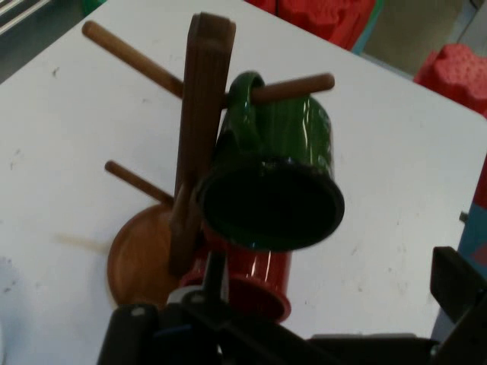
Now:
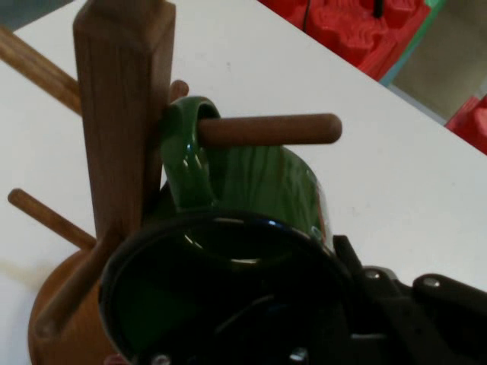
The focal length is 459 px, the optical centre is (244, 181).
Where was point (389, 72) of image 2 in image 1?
[358, 41]
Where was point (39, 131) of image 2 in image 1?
[77, 132]
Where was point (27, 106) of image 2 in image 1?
[62, 113]
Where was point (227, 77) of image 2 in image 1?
hidden
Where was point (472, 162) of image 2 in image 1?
[436, 105]
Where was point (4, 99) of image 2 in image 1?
[42, 110]
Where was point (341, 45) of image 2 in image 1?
[311, 23]
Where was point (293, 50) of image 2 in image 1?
[271, 34]
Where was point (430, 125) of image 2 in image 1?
[396, 80]
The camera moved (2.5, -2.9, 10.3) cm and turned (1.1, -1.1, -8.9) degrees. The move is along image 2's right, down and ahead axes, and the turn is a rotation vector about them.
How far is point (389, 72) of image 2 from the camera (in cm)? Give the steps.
In image 1: (358, 41)
Lens distortion: small
Corrected for the turn = (358, 41) rotated by (-1.1, 1.1, 8.9) degrees = (386, 70)
Parallax in x = 386 − 389 = -3 px, too small to triangulate
Estimated depth ≈ 105.9 cm
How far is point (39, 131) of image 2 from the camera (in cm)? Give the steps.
In image 1: (77, 132)
Lens distortion: small
Corrected for the turn = (77, 132) rotated by (-1.1, 1.1, 8.9) degrees = (96, 117)
Parallax in x = 96 − 39 = 57 px
Pixels from centre = 96 − 244 = -148 px
Depth = (focal length × move right − pixels from centre × move ahead) / parallax = (459 × 2.5 − (-148) × 10.3) / 57 = (1147.5 − (-1524.4)) / 57 = 2671.9 / 57 = 46.9 cm
